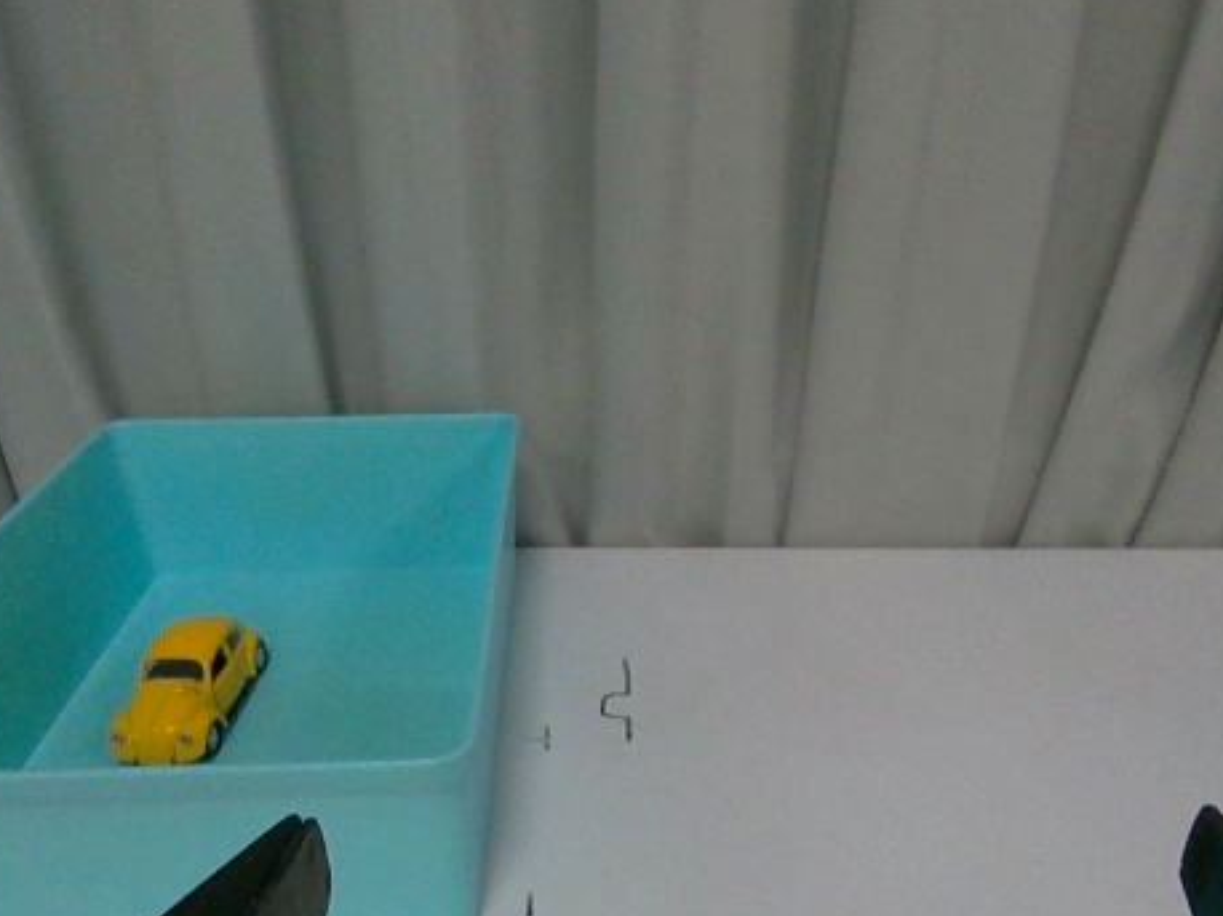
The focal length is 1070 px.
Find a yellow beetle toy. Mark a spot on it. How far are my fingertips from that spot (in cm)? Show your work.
Where the fingertips would meet: pixel (736, 825), depth: about 10.2 cm
Yellow beetle toy: pixel (193, 690), depth: about 49.1 cm
Forward = object depth - fingertip depth = 49.1 - 10.2 = 38.9 cm
Right of the fingertips: about -21.7 cm
Down from the fingertips: about 2.0 cm
Total distance = sqrt(forward^2 + right^2 + down^2) = sqrt(38.9^2 + (-21.7)^2 + 2.0^2) = 44.6 cm
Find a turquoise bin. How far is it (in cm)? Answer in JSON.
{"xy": [433, 829], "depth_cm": 36.4}
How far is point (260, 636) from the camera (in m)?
0.57
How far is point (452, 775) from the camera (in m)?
0.35
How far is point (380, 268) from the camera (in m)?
0.54
